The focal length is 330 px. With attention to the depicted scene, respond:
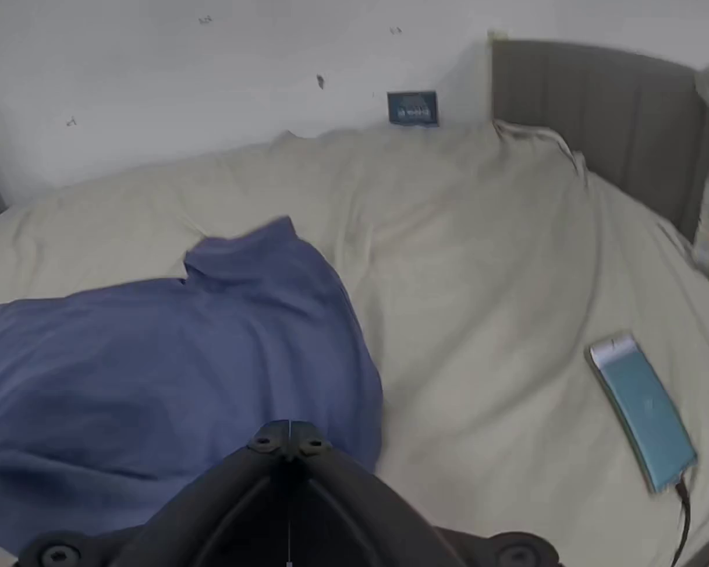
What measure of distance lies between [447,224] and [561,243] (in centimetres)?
17.1

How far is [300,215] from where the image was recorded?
50.8 cm

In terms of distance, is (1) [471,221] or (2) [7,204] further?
(2) [7,204]

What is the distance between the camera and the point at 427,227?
0.463 meters

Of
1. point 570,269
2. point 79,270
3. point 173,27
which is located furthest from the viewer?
point 173,27

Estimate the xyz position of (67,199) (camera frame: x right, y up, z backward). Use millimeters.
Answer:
(-918, 280, -768)

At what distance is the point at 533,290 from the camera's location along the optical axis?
356mm

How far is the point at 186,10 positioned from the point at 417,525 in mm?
1263

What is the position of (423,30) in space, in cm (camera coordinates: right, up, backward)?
(27.3, 83.0, -89.1)

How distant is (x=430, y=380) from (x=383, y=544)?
23.8cm

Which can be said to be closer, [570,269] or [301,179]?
[570,269]

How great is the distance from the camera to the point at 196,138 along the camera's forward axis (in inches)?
39.30

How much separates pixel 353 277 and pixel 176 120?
1002 mm

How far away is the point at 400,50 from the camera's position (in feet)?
3.040

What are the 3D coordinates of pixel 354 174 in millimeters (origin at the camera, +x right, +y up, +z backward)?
(4, 216, -638)

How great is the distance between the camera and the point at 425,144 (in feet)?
2.590

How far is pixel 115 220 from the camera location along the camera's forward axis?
1.869ft

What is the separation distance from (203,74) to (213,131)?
0.686 ft

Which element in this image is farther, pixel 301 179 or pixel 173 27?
pixel 173 27

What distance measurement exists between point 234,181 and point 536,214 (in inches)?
23.43

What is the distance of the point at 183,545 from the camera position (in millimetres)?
42

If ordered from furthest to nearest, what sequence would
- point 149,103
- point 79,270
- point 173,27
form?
point 149,103
point 173,27
point 79,270

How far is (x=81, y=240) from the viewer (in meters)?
0.510
